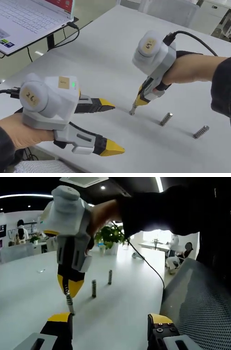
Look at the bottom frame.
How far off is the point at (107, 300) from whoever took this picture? It's 282 mm away.
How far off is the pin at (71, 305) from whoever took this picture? It's 198 mm away.
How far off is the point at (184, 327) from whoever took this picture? It's 138 mm away.
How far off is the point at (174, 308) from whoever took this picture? It's 230 mm away.
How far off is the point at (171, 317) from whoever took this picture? It's 204 mm away.
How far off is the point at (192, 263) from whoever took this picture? It's 273 mm away.
